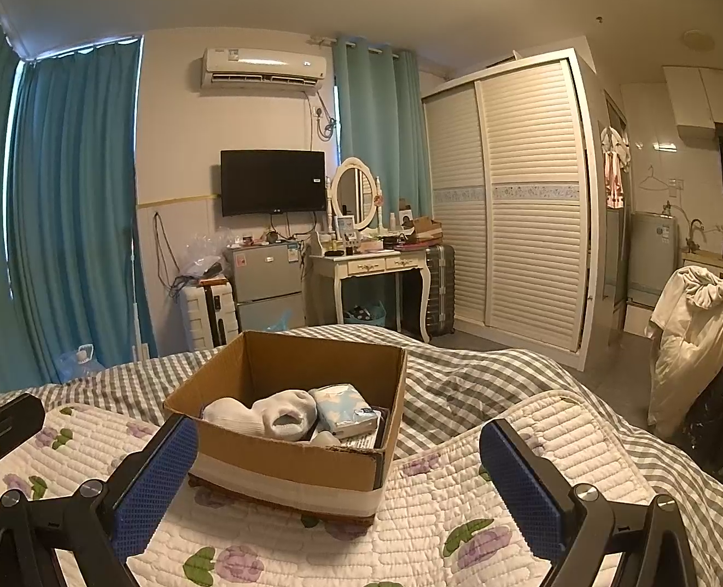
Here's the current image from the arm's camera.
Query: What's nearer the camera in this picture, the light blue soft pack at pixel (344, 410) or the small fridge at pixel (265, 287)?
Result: The light blue soft pack.
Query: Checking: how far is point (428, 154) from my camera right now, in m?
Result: 2.730 m.
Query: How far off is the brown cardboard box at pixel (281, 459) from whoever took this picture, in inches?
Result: 9.8 in.
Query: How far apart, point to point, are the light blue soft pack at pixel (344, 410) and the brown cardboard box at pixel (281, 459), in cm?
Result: 10.4 cm.
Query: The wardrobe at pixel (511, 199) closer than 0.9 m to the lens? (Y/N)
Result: N.
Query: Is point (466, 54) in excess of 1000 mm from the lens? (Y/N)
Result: Y.
